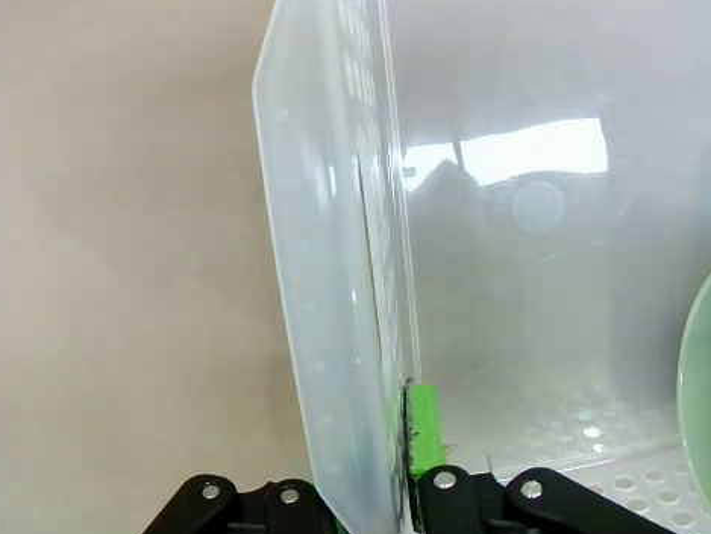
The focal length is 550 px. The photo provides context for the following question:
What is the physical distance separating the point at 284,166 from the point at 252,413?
135mm

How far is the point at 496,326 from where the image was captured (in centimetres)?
17.5

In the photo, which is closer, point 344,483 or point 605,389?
point 344,483

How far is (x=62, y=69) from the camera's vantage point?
0.161m

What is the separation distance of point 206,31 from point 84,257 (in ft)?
0.294

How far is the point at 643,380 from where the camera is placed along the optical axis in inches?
6.98

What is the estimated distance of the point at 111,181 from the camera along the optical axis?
171 mm

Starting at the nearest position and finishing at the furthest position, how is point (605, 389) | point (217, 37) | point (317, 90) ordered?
1. point (317, 90)
2. point (217, 37)
3. point (605, 389)

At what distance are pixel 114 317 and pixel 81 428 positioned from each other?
59mm

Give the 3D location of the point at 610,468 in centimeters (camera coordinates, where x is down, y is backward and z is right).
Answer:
(7.8, -18.5, 9.6)

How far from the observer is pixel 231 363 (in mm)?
186

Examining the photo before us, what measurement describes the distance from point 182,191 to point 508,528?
0.445 ft

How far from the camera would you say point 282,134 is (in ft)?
0.249

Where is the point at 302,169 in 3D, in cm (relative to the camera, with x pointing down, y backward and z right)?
(-1.4, -7.8, -0.8)

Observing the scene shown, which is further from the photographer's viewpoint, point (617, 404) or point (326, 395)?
point (617, 404)

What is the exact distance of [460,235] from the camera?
167mm

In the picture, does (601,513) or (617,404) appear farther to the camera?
(617,404)

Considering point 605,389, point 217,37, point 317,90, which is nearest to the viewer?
point 317,90

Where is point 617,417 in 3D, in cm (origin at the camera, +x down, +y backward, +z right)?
(5.6, -18.2, 9.6)

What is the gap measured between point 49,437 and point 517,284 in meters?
0.203

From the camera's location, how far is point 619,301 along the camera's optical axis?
0.170 meters

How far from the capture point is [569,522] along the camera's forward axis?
85 millimetres

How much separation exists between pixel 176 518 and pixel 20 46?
16.6 cm
